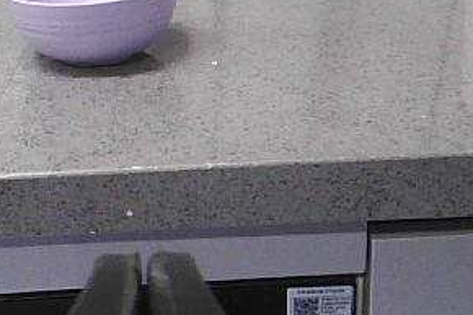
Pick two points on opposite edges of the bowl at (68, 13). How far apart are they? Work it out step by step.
Physical span ≈ 11.2 cm
Edges: (12, 13), (172, 13)
Apparent span = 172 - 12 = 160 px
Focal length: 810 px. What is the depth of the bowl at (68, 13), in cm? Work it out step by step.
Distance from the camera = focal length * physical span / apparent span = 810 * 11.2 / 160 = 56.7 cm
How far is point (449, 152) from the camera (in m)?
0.426
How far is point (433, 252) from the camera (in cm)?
46.7
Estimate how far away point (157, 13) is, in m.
0.565
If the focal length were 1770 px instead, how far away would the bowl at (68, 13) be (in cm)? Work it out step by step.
Distance from the camera = focal length * physical span / apparent span = 1770 * 11.2 / 160 = 123.9 cm
